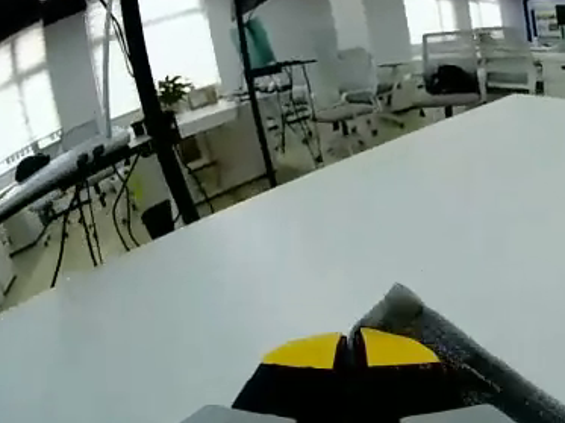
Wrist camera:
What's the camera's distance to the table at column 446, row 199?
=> 0.272 m
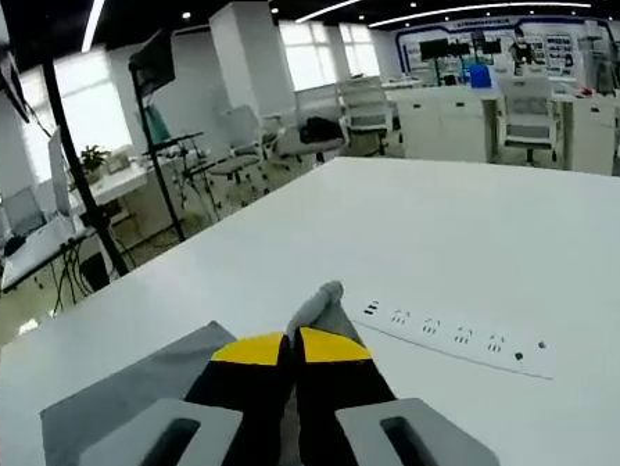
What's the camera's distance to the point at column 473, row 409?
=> 0.210 m
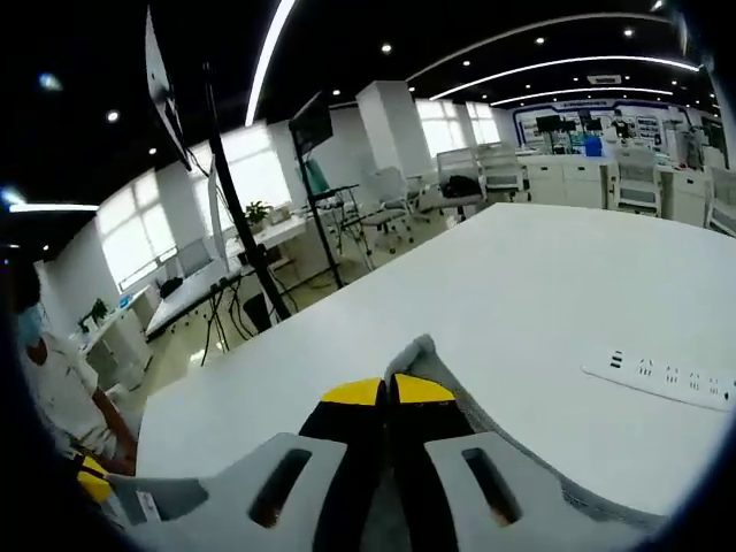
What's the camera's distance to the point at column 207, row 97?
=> 0.417 m
